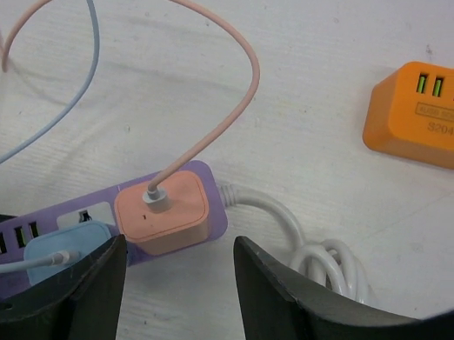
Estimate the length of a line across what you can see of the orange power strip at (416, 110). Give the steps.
Actual span ≈ 5.6 cm
Edges: (406, 158), (426, 63)
Span in the image = sqrt((426 - 406)^2 + (158 - 63)^2) = 97 px
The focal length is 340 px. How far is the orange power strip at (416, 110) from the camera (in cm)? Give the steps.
Depth = focal length * actual span / span in the image = 340 * 5.6 / 97 = 19.6 cm
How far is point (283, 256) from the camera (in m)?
0.224
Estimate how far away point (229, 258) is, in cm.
22.6
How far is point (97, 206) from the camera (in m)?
0.201
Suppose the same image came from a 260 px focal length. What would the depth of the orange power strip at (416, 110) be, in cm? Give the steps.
Depth = focal length * actual span / span in the image = 260 * 5.6 / 97 = 15.0 cm
